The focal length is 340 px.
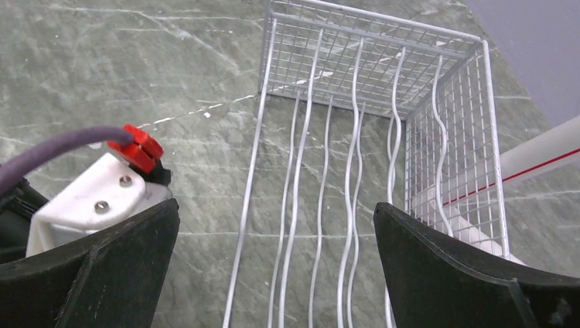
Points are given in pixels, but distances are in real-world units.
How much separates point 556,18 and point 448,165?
0.295 meters

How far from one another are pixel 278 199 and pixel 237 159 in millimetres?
65

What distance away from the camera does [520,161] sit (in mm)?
245

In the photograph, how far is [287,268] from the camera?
1.147 ft

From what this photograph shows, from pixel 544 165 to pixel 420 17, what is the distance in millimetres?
362

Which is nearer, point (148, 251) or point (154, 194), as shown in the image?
point (148, 251)

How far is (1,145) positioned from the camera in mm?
347

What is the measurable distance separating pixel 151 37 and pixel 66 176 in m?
0.199

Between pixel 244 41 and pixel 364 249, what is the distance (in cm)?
30.2

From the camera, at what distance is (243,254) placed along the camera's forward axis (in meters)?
0.348

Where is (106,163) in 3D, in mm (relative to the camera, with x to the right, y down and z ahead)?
(-90, 0, 163)

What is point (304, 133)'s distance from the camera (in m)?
0.318

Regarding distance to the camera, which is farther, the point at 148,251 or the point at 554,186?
the point at 554,186

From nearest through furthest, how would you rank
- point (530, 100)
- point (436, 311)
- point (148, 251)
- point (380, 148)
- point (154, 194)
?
1. point (436, 311)
2. point (148, 251)
3. point (154, 194)
4. point (380, 148)
5. point (530, 100)

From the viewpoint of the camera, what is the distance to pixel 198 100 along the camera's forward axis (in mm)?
402

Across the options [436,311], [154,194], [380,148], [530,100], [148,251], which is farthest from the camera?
[530,100]

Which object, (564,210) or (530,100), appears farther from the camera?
(530,100)

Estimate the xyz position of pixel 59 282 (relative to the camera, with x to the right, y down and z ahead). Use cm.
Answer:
(-5.2, 2.7, 7.4)

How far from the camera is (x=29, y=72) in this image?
381mm

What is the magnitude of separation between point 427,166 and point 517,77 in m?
0.260

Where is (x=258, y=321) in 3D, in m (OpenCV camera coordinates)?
(-0.031, 0.155, 0.328)

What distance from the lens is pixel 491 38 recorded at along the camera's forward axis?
52.1 centimetres

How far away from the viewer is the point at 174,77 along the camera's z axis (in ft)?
1.339
